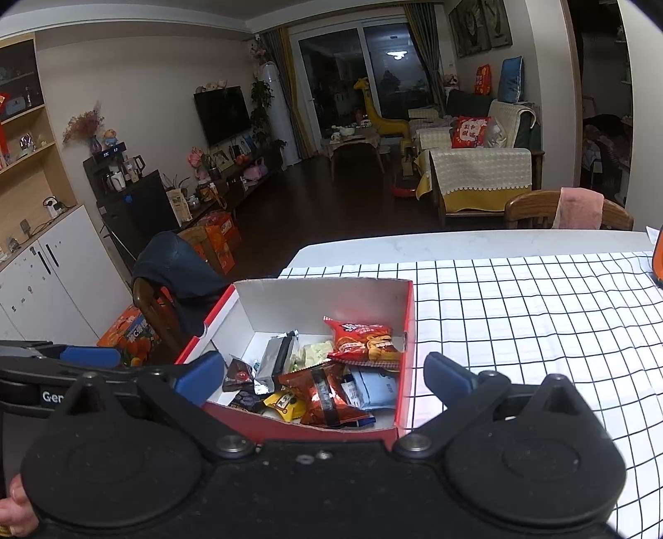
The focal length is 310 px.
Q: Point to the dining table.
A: 517,299
